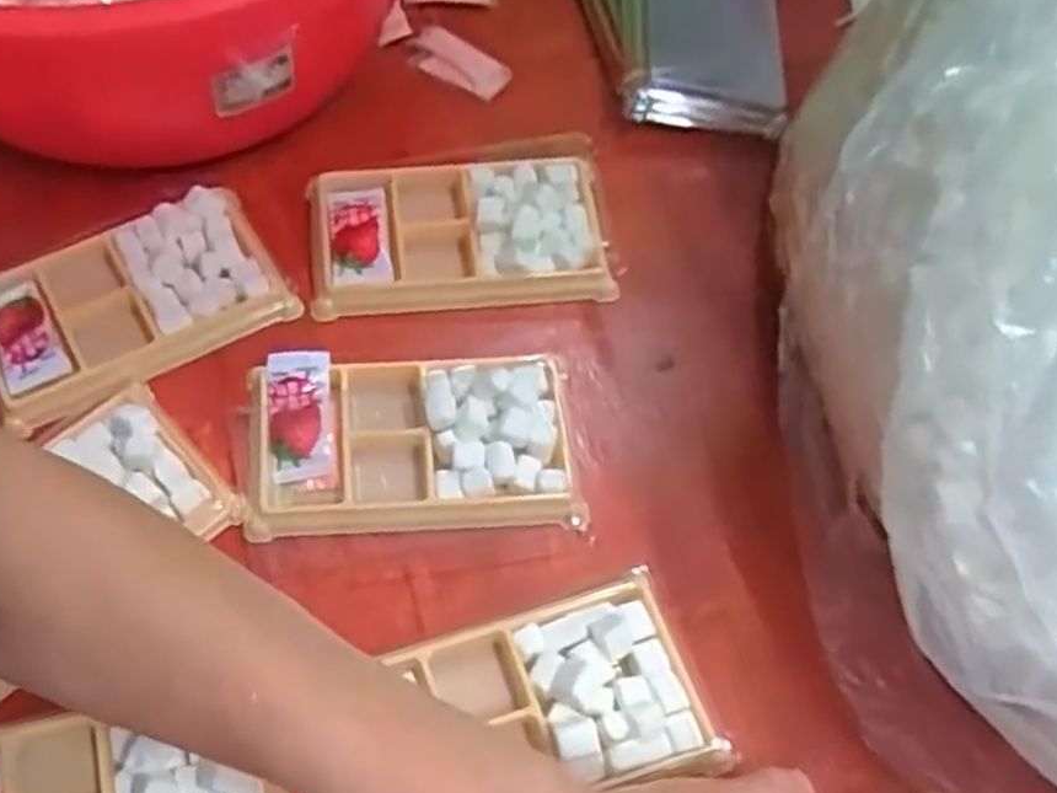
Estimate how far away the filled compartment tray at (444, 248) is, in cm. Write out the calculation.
Endpoints: (311, 248), (601, 226)
Physical size ~ 13.7 cm
Apparent size = sqrt((601 - 311)**2 + (248 - 226)**2) = 291 px
Focal length ~ 860 px
Depth = focal length * physical size / apparent size = 860 * 13.7 / 291 = 40.5 cm
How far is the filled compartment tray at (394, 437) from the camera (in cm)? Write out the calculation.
Endpoints: (247, 456), (569, 439)
Physical size ~ 13.5 cm
Apparent size = sqrt((569 - 247)**2 + (456 - 439)**2) = 322 px
Depth = focal length * physical size / apparent size = 860 * 13.5 / 322 = 36.1 cm
